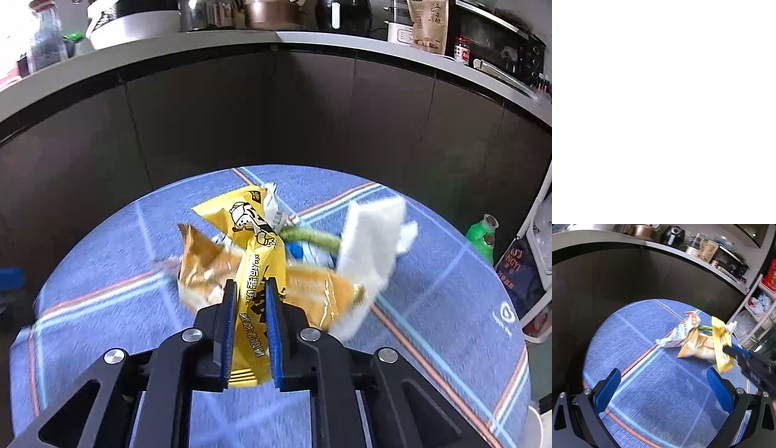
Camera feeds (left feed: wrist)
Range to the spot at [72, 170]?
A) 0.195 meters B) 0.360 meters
B
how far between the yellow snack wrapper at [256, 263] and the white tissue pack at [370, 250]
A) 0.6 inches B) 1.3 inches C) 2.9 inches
C
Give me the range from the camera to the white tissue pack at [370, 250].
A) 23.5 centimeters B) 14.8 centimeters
B
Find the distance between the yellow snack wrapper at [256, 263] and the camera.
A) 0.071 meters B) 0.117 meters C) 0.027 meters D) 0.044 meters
B
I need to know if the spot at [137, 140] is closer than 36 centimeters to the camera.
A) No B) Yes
A
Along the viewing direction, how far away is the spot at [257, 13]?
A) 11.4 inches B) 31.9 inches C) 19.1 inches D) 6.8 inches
B
